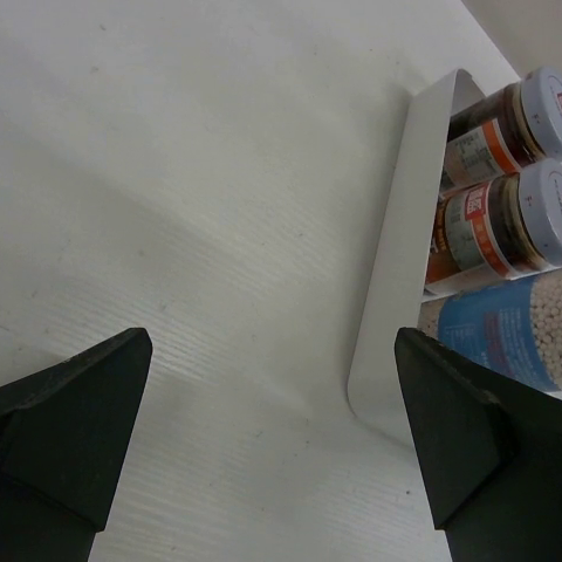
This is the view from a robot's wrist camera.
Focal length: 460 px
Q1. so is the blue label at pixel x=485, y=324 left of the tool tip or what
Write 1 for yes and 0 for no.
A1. 0

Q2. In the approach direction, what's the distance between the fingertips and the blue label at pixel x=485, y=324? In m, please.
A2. The blue label at pixel x=485, y=324: 0.046 meters.

